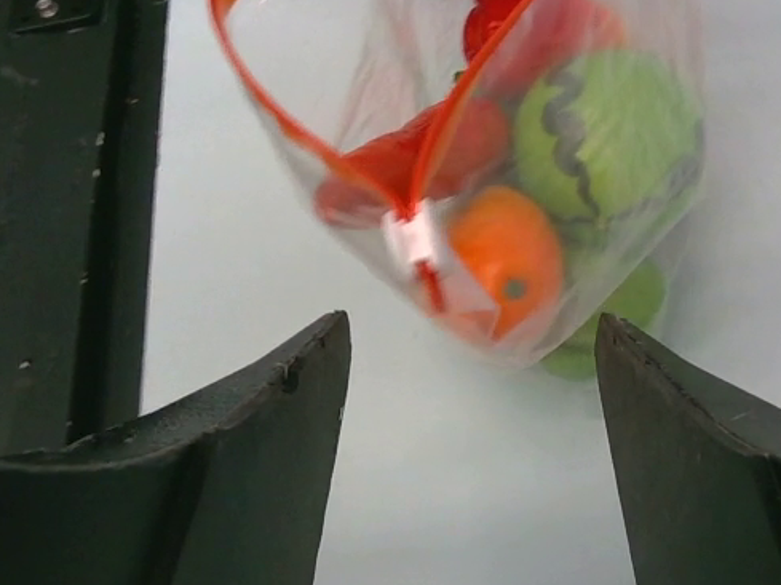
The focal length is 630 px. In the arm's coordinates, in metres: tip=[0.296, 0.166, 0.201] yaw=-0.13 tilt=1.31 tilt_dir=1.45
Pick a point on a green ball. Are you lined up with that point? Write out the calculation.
Green ball: pixel (638, 301)
Where the gripper would land if it went straight down: (500, 440)
Offset right in the picture ≈ 0.068 m
Offset up in the picture ≈ 0.057 m
Picture right, in the arm's axes = (cos(yaw), sin(yaw)) = (cos(-0.13), sin(-0.13)) = (0.992, -0.130)
Picture up, in the arm's axes = (-sin(yaw), cos(yaw)) = (0.130, 0.992)
Move = offset right × picture right + offset up × picture up = 0.068 × (0.992, -0.130) + 0.057 × (0.130, 0.992) = (0.075, 0.048) m
Target = tip + move = (0.296, 0.166) + (0.075, 0.048) = (0.371, 0.214) m
Distance to move = √(0.075² + 0.048²) = 0.089 m
Lined up (within 0.02 m)? 0.089 ≥ 0.02, so no
